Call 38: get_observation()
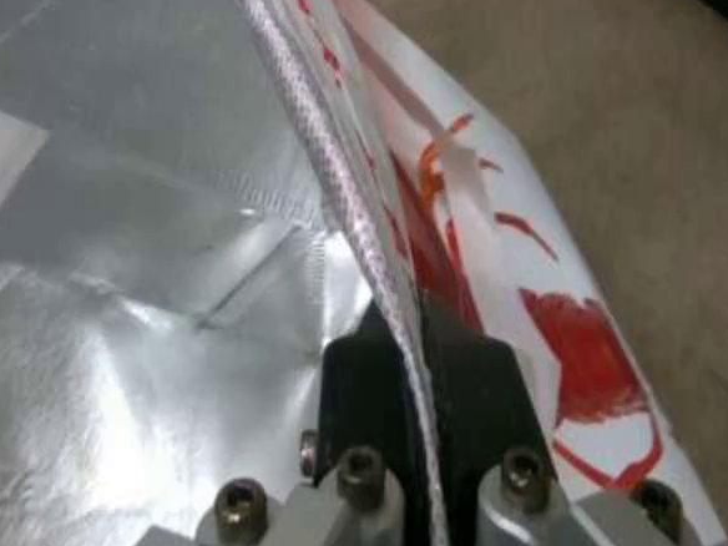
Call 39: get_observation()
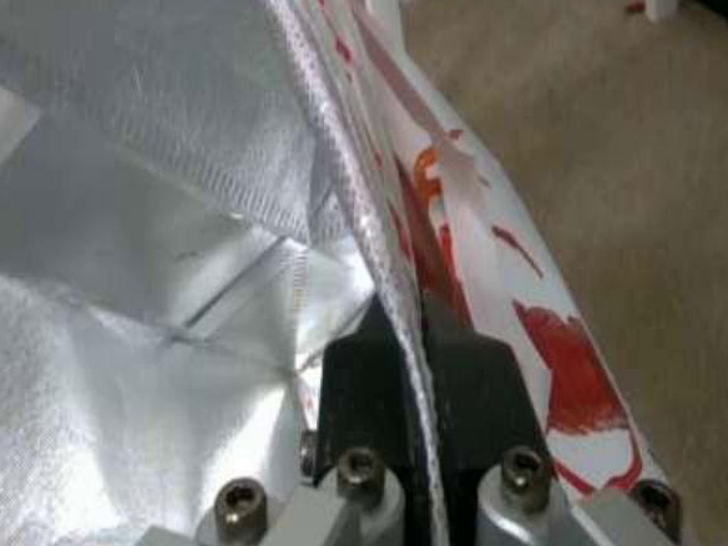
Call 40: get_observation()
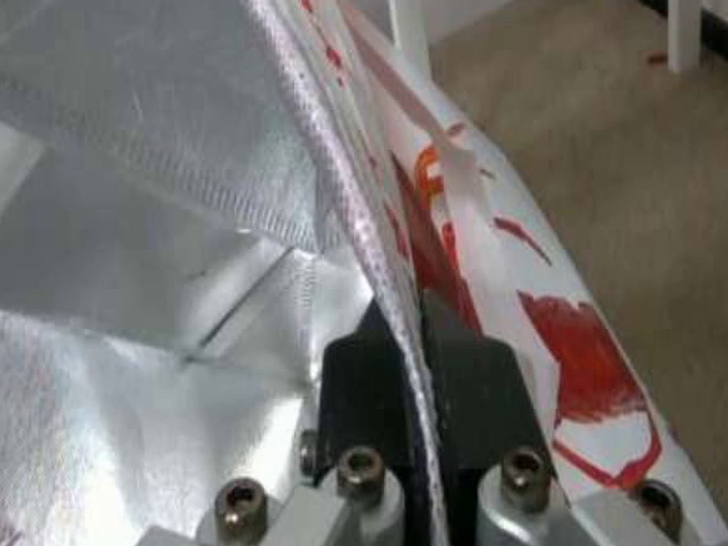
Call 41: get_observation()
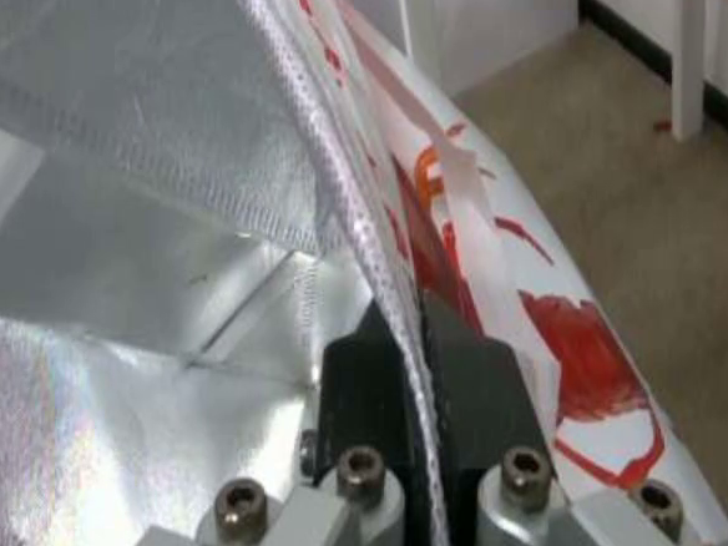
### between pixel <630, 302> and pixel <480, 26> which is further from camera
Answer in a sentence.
Between pixel <630, 302> and pixel <480, 26>, the object deeper in the scene is pixel <480, 26>.

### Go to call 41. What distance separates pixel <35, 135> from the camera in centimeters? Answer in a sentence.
Pixel <35, 135> sits 20.9 centimetres from the camera.

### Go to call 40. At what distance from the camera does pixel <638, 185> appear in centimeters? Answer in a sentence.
From the lens, pixel <638, 185> is about 102.5 centimetres away.

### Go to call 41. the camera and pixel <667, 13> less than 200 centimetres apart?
Yes

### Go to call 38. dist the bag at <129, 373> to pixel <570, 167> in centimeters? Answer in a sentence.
The distance of the bag at <129, 373> from pixel <570, 167> is about 69.9 centimetres.

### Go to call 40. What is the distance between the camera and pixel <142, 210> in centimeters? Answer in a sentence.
Pixel <142, 210> is at a depth of 24.1 centimetres.

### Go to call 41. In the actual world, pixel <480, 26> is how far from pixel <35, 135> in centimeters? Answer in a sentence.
Between pixel <480, 26> and pixel <35, 135>, the distance is 141.3 centimetres.

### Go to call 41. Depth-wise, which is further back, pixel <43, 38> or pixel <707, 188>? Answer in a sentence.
Checking pixel <43, 38> against pixel <707, 188>, the farther from the camera turns out to be pixel <707, 188>.

